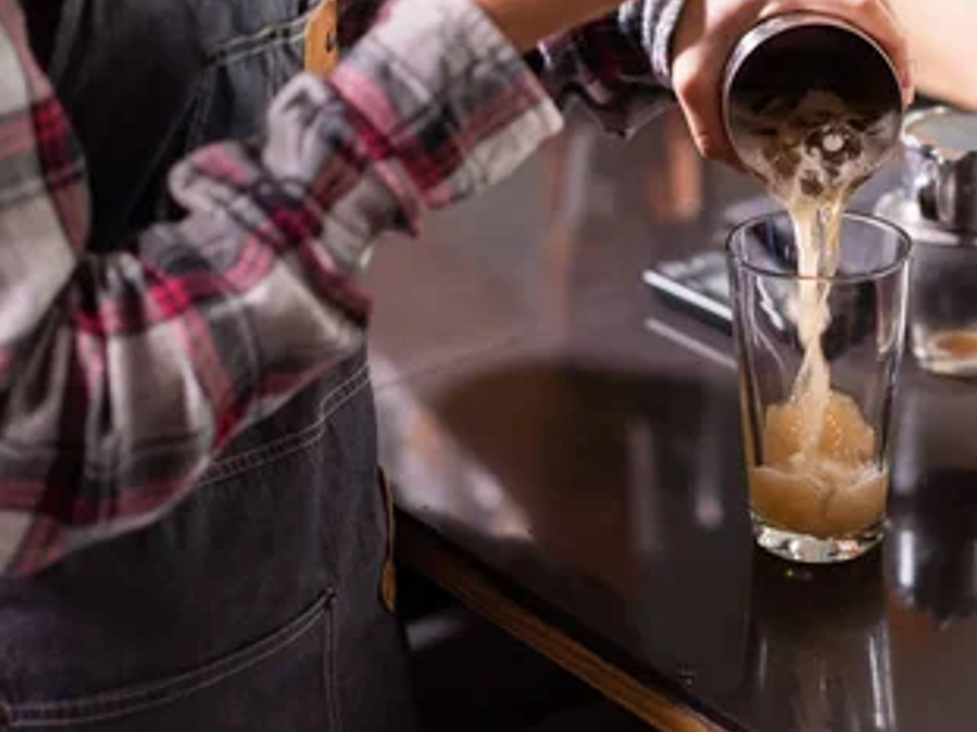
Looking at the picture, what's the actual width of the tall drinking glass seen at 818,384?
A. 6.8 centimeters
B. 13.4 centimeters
A
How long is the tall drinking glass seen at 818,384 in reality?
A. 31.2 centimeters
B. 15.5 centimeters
B
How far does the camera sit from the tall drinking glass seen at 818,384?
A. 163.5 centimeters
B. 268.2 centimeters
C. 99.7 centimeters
A
